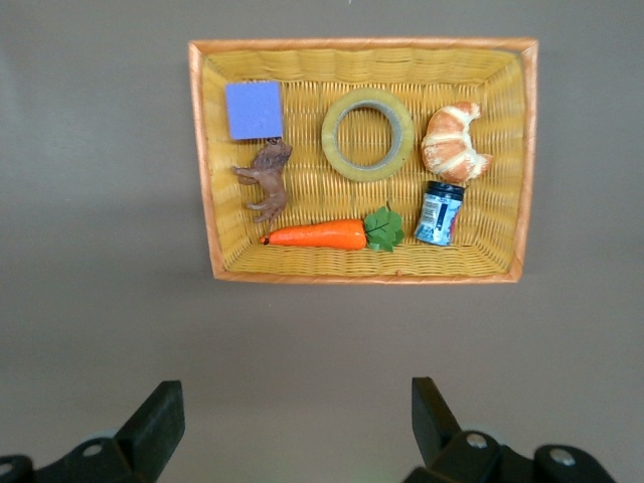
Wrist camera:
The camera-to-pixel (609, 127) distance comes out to 20 inches.
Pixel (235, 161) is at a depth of 20 inches.
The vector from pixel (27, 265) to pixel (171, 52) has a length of 15 inches.
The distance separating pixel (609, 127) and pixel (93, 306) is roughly 30 inches.
